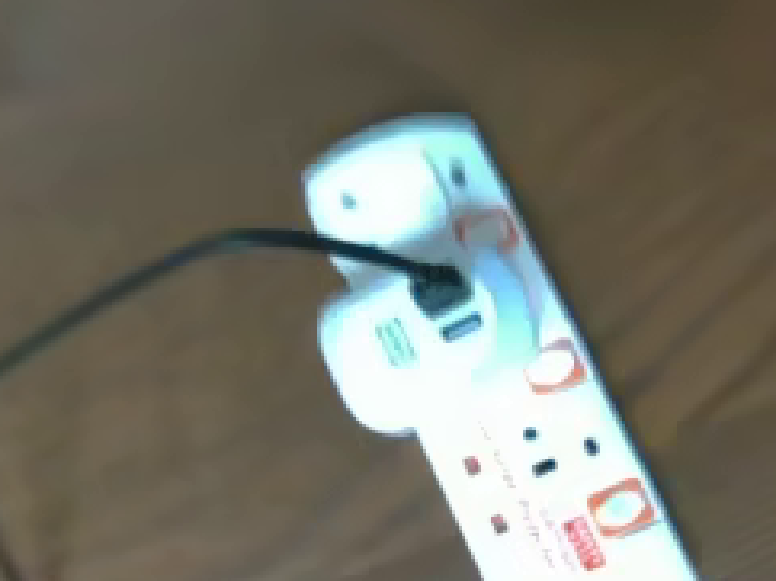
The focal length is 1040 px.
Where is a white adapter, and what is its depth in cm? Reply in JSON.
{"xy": [463, 370], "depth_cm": 33.9}
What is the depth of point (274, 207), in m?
0.421
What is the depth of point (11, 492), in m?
0.434
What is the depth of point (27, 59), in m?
0.455
